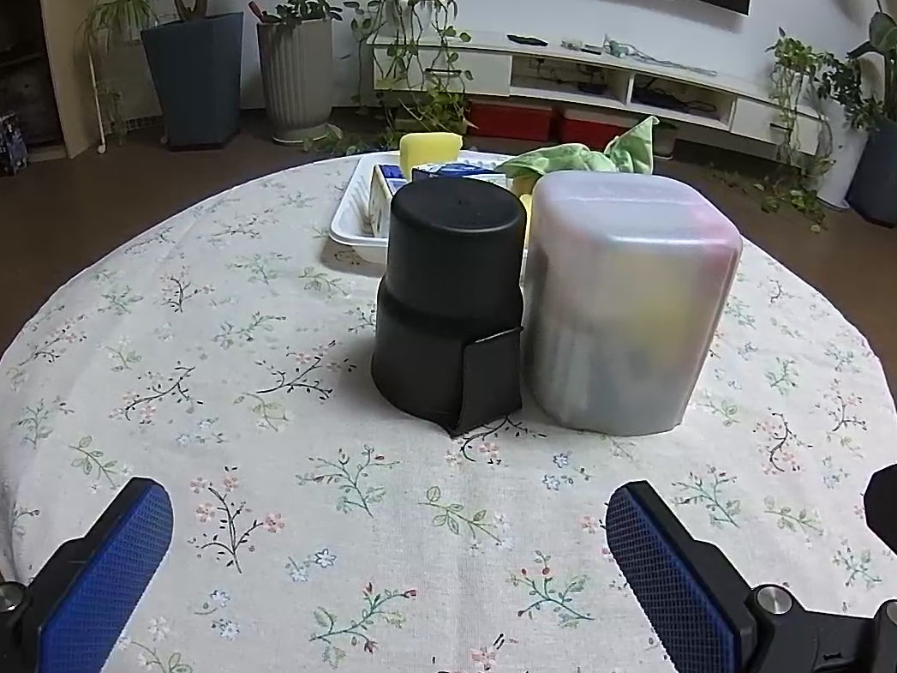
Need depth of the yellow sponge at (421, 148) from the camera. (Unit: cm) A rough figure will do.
47 centimetres
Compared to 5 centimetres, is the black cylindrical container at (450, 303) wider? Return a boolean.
True
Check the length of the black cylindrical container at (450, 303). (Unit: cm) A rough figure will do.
13 centimetres
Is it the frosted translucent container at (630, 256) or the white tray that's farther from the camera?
The white tray
